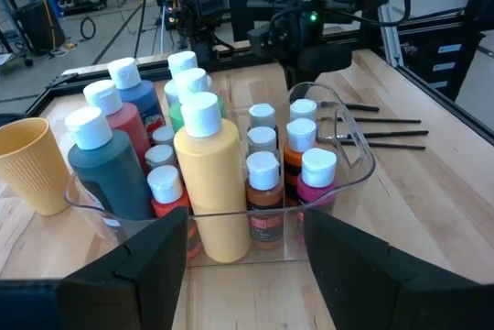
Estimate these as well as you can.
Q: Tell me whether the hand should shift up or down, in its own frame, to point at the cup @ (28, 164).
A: down
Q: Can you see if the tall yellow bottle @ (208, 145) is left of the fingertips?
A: yes
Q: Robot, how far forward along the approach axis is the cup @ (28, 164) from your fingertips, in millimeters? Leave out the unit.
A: 216
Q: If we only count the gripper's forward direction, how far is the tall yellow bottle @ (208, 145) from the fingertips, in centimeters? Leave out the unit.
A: 10.3
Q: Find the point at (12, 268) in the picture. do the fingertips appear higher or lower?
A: higher
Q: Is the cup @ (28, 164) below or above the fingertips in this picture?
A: above
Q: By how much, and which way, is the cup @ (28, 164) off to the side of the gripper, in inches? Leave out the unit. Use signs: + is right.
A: -8.9
